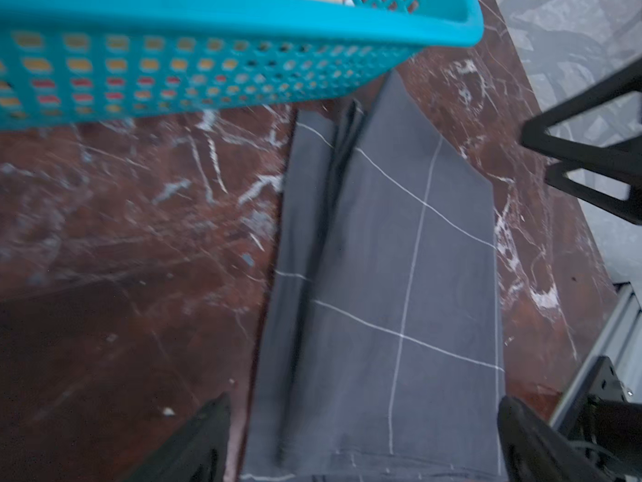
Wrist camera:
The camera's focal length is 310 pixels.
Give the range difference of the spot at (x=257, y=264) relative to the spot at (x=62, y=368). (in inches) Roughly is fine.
approx. 2 inches
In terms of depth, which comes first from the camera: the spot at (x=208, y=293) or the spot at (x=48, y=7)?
the spot at (x=48, y=7)
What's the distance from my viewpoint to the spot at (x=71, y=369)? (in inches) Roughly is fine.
approx. 6 inches
